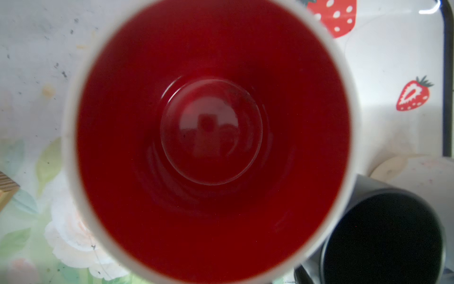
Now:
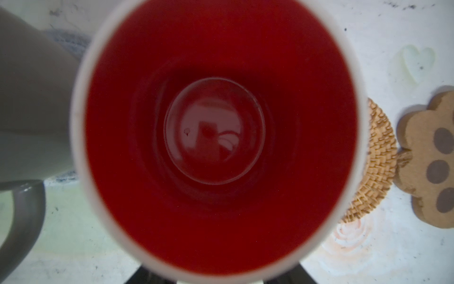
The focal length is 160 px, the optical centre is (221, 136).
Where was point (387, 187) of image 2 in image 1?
out of view
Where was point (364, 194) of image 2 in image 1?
out of view
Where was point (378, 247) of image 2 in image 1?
out of view
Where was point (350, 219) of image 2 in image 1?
out of view
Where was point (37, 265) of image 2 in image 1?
out of view
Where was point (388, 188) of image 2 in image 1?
out of view
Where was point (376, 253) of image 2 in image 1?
out of view
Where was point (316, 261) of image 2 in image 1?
out of view
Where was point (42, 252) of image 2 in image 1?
out of view
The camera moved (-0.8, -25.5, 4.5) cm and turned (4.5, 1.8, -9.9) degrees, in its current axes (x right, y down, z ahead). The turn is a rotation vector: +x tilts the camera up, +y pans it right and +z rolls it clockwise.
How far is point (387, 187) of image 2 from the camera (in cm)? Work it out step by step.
Same point in image 1: out of view, so can't triangulate
Depth by eye ≈ 14.2 cm
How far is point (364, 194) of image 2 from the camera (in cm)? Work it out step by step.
Same point in image 1: out of view, so can't triangulate
Depth by eye ≈ 14.0 cm
